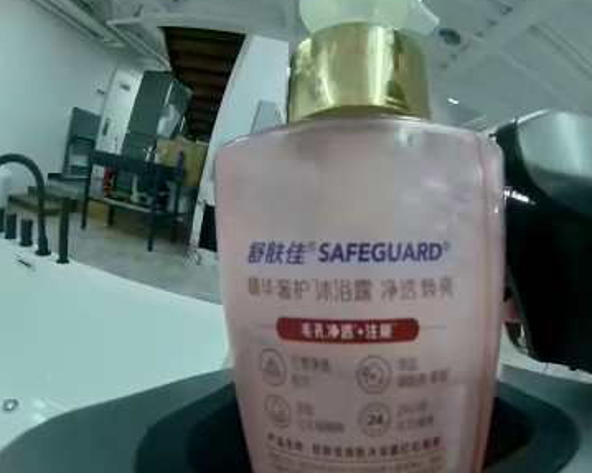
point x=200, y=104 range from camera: 398 centimetres
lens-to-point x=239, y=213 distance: 8 centimetres
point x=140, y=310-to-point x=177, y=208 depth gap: 226 centimetres
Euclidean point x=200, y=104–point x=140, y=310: 435 centimetres
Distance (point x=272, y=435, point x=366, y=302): 6 centimetres
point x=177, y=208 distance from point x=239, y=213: 306 centimetres
